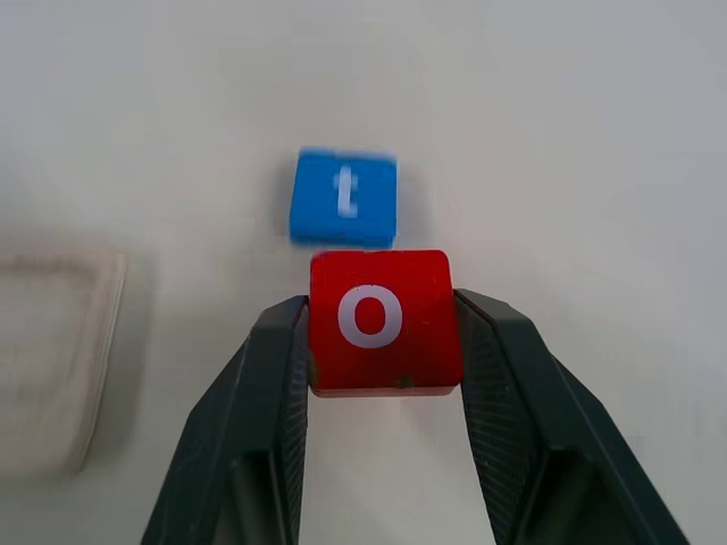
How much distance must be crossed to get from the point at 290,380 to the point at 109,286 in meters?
0.080

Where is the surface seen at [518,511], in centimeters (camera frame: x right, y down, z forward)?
(2.3, 3.5, 6.4)

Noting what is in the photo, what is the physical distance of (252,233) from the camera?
0.456 feet

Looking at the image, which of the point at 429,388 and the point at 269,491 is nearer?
the point at 269,491

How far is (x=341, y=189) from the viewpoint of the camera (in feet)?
0.453

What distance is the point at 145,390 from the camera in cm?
11.6

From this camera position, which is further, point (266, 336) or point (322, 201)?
point (322, 201)

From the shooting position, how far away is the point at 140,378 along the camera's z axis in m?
0.117

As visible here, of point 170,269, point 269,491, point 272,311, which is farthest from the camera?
point 170,269

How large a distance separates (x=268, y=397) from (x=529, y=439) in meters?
0.037

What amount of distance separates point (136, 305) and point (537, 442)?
0.109 m

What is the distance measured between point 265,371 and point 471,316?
42mm

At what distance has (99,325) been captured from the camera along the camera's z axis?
119 mm

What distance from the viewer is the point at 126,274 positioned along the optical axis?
0.129 m

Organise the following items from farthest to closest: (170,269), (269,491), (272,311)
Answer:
(170,269) → (272,311) → (269,491)

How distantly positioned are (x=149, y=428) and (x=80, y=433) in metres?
0.015

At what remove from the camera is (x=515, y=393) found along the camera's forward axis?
0.065 meters

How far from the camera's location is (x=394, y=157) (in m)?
0.156

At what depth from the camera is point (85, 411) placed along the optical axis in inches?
4.28

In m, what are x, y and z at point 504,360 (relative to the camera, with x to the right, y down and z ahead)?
(0.023, 0.014, 0.069)

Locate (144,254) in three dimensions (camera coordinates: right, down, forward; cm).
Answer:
(-6.3, -0.5, 13.2)

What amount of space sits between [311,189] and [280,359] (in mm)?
77
